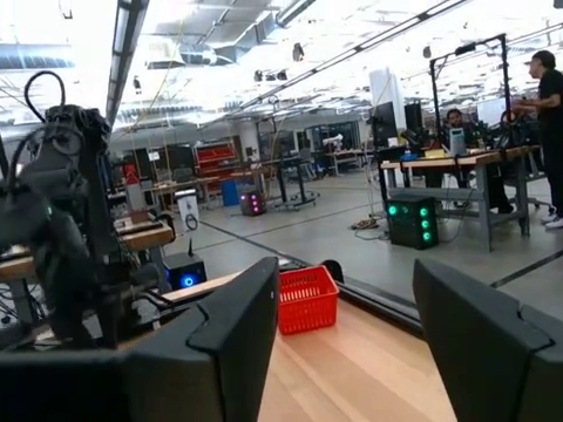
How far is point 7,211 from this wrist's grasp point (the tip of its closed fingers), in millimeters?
454

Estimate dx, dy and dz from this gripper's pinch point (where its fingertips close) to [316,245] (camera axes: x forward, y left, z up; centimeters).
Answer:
(391.3, -35.3, -34.6)

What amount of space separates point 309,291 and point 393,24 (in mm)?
5034

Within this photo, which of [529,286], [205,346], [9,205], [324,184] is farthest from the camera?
[324,184]

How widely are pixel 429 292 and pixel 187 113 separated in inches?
216.24

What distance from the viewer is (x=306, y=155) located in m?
5.496

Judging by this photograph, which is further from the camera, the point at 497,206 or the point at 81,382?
the point at 497,206

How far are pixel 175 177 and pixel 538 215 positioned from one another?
170.58 inches

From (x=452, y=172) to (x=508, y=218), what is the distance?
616mm

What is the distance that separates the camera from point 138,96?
5.069 m

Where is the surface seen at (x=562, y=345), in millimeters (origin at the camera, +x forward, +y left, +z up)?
(56, -44, -21)

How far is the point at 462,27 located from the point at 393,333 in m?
5.187

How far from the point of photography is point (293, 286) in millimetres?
695

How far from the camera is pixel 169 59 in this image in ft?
16.375

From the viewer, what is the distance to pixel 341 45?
16.719ft

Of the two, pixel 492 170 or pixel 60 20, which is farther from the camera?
pixel 60 20

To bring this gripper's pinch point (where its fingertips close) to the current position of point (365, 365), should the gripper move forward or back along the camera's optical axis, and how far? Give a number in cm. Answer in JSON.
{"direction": "forward", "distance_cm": 36.5}

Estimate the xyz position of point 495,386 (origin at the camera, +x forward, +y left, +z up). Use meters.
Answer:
(0.065, -0.039, -0.032)

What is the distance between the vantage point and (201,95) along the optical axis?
5.241m

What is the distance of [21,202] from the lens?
0.441 meters

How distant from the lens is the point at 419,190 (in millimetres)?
3594

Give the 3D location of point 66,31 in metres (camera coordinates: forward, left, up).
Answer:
(4.107, 2.209, 1.860)

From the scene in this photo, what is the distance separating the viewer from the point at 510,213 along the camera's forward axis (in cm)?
315.5

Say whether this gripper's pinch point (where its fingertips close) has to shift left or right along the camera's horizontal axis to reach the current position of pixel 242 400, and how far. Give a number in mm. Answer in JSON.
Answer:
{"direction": "left", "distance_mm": 28}

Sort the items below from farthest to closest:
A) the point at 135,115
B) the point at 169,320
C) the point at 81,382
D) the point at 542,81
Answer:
1. the point at 135,115
2. the point at 542,81
3. the point at 169,320
4. the point at 81,382

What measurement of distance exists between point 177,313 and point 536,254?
2.882 metres

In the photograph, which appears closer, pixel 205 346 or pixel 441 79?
pixel 205 346
